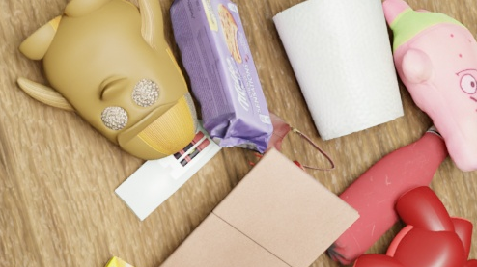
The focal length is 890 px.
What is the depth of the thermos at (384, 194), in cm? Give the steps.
Edges: (327, 251), (443, 139)
True size parallel to the image plane ≈ 20.4 cm
Size in pixels = √((443 − 327)² + (251 − 139)²) = 161 px
Distance from the camera = focal length × true size ÷ size in pixels = 890 × 20.4 ÷ 161 = 112.8 cm
